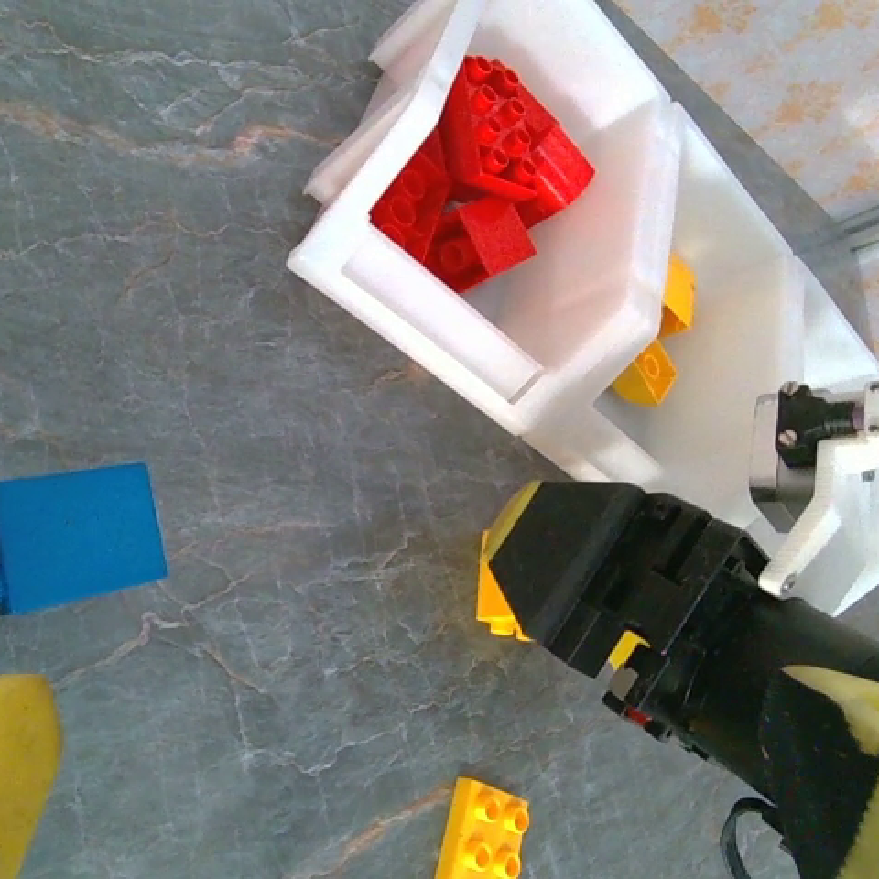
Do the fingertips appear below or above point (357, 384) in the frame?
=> Below.
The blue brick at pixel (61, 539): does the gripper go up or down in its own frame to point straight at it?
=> Down.
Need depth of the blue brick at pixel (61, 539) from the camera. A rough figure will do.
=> Approx. 176mm.
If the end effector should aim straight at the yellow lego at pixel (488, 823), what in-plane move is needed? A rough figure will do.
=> 32mm to the right, then 173mm down.
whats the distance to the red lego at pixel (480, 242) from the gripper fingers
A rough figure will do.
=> Approx. 240mm.
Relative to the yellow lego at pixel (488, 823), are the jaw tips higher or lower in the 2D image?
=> Higher.
